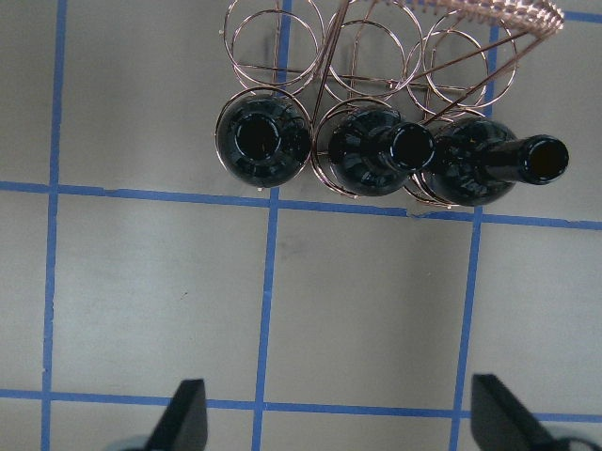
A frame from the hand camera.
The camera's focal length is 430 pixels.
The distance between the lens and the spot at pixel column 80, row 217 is 487 millimeters.
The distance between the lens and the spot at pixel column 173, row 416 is 118 millimeters.
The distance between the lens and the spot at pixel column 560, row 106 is 505 millimeters.
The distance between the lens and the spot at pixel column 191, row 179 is 490 millimeters.
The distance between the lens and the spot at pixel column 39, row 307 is 493 millimeters.
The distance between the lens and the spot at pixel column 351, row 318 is 511 millimeters.
